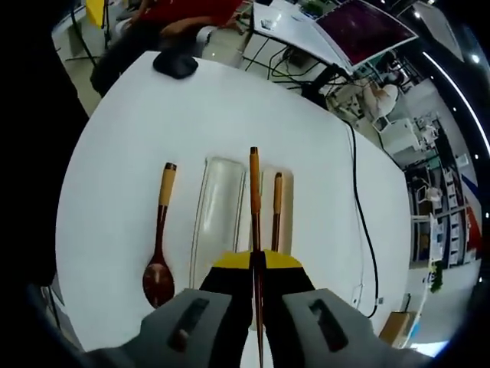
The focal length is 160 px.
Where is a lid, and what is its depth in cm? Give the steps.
Pixel: (218, 218)
Edge pixels: (195, 221), (238, 227)
Size in the image = √((238 - 195)² + (227 - 221)²) = 43 px
Real size ≈ 5.5 cm
Depth = focal length × real size / size in the image = 160 × 5.5 / 43 = 20.5 cm
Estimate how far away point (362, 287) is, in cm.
26.8
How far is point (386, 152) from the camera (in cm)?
230.0
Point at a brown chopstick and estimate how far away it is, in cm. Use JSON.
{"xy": [253, 195], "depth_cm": 12.7}
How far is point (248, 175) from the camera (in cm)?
23.0
